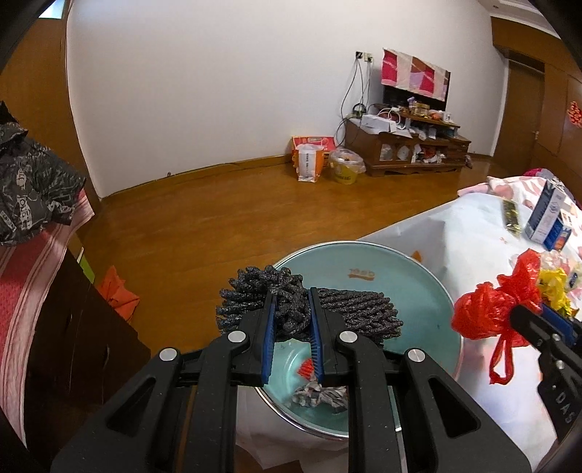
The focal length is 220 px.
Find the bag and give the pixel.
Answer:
[484,313]

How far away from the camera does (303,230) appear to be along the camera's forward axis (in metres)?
1.249

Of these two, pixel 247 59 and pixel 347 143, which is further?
pixel 347 143

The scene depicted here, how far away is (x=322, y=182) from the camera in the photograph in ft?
5.377

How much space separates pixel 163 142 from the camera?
4.869ft

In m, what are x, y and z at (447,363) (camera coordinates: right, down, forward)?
(0.151, 0.120, 0.154)

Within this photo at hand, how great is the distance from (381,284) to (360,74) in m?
2.008

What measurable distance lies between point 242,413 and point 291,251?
88.4cm

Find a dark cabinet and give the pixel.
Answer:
(73, 328)

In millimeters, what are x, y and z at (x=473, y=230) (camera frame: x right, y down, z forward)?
(284, -15, 266)

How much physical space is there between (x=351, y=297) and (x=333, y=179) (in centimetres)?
164.7

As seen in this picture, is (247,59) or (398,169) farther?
(398,169)

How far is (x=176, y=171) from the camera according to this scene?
5.559 feet

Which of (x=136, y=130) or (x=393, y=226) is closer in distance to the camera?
(x=393, y=226)

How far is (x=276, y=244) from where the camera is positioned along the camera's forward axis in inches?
45.96

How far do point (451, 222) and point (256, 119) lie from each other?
1.712 m

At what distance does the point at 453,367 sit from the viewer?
0.140 meters

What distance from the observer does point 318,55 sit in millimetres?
1348

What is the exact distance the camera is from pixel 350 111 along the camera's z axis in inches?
68.41

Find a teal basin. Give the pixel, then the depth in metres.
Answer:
[429,291], 0.221 metres
